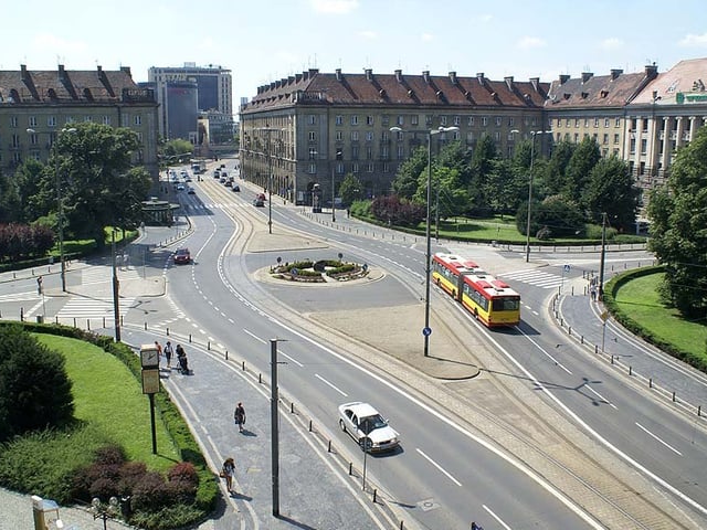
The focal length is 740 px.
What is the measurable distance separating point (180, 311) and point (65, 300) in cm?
1078

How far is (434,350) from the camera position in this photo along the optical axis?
47099mm

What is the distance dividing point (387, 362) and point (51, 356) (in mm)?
19453

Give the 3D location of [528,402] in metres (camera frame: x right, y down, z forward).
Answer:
(9.20, 7.23, 39.26)

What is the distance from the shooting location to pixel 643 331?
50987 mm

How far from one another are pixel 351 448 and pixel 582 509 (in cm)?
1012

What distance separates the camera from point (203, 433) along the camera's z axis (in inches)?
1349

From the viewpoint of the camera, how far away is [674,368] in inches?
1794

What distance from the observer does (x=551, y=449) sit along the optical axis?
3360cm

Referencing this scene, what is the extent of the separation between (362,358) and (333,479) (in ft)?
52.8

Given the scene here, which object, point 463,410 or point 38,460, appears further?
point 463,410

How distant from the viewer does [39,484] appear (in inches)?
1117

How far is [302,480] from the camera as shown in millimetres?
29795

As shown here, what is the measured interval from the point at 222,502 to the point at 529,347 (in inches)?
1051

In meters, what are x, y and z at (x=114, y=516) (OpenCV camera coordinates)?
(-8.61, 9.05, 26.61)

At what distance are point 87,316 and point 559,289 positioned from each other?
128 feet

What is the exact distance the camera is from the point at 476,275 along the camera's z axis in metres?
57.3

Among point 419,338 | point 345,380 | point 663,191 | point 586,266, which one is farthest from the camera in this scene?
point 586,266

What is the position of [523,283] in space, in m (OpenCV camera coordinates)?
(15.35, 1.66, 67.66)

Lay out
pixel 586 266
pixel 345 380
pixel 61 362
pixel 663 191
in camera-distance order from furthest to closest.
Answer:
pixel 586 266
pixel 663 191
pixel 345 380
pixel 61 362

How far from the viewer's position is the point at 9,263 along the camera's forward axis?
7247 cm

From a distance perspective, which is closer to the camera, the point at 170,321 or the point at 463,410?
the point at 463,410
